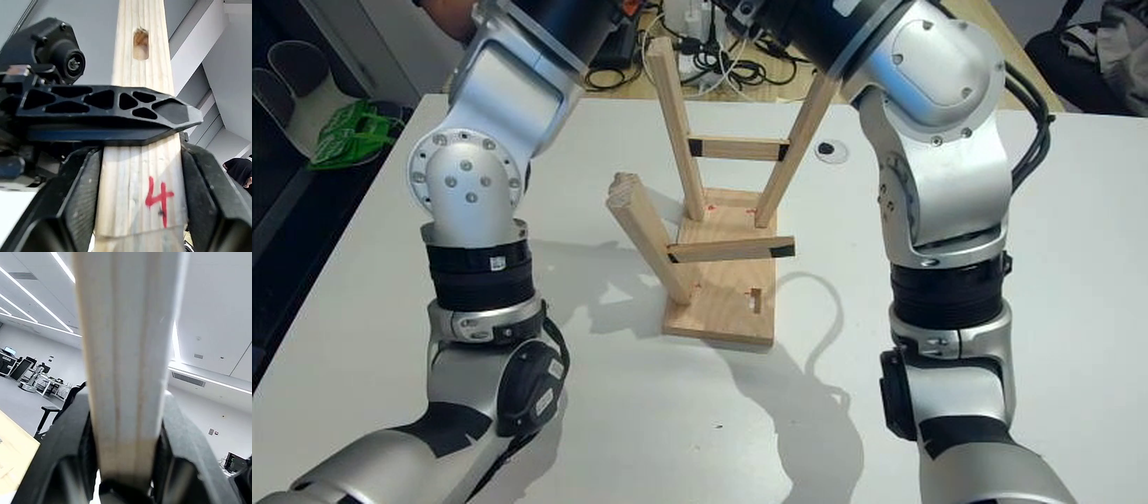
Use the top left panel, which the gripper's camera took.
By how much does the camera's distance to the spot at (30, 184) exceed its distance to the spot at (150, 174)? approx. 23mm
By how much does the camera's distance to the spot at (13, 36) exceed its distance to the wooden leg @ (142, 173)? approx. 95mm
distance from camera to the spot at (85, 205)? approx. 67mm
Estimate depth: the spot at (117, 97). approx. 88mm
In this picture, how far from the camera is the spot at (85, 177)? approx. 67mm
